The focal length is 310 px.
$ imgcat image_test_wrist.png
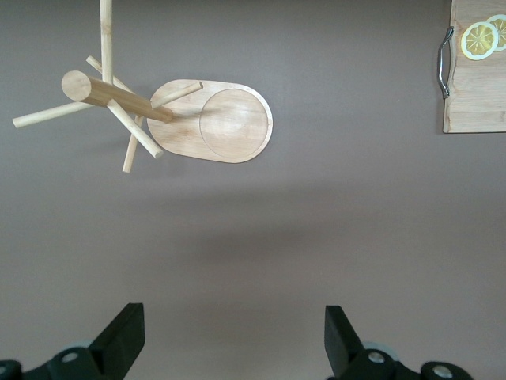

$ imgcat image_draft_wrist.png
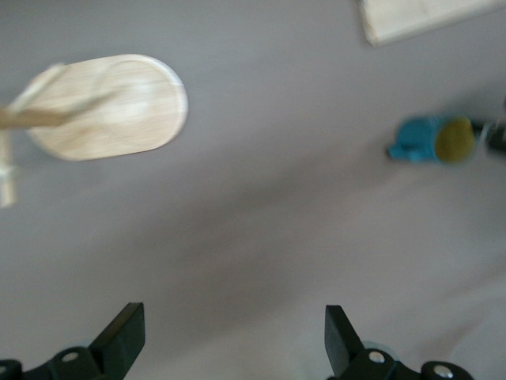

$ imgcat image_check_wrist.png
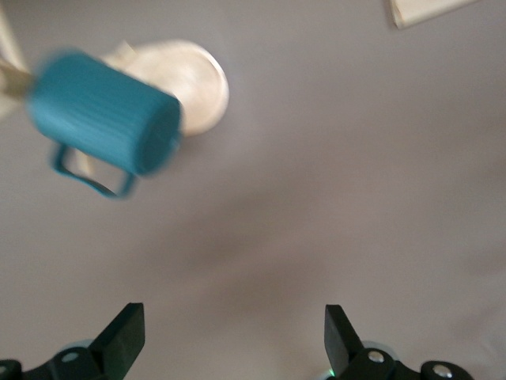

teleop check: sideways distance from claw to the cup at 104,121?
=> Left 0.107 m
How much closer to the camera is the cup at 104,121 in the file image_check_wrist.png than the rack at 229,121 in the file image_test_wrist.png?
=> 0.301 m
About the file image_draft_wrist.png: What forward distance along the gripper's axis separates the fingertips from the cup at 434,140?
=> 0.311 m
